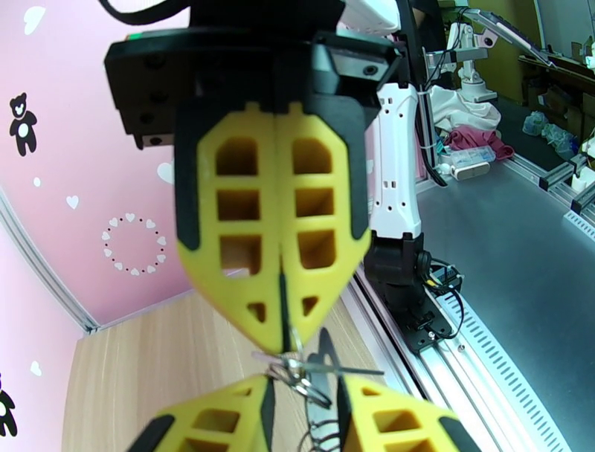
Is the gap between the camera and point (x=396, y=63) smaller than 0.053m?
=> no
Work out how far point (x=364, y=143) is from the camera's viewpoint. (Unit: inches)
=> 3in.
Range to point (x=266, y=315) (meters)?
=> Around 0.08m.
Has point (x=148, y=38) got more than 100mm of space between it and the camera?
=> no
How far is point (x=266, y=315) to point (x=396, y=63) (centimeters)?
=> My estimate is 10cm.
